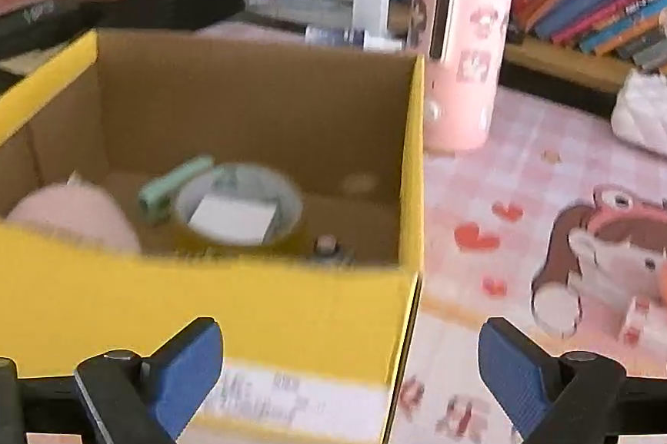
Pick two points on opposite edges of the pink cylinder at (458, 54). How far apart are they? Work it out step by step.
Physical size ~ 7.4 cm
Edges: (414, 48), (502, 61)
Apparent size = sqrt((502 - 414)**2 + (61 - 48)**2) = 89 px
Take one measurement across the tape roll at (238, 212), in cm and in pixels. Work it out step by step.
Physical size ~ 7.9 cm
Edges: (171, 208), (302, 210)
Apparent size = sqrt((302 - 171)**2 + (210 - 208)**2) = 131 px
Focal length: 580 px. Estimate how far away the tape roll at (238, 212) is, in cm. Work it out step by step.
Distance = focal length * physical size / apparent size = 580 * 7.9 / 131 = 35.0 cm
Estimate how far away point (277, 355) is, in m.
0.216
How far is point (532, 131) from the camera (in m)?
0.541
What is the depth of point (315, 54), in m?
0.364
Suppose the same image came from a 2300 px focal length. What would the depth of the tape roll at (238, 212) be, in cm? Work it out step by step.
Distance = focal length * physical size / apparent size = 2300 * 7.9 / 131 = 138.7 cm
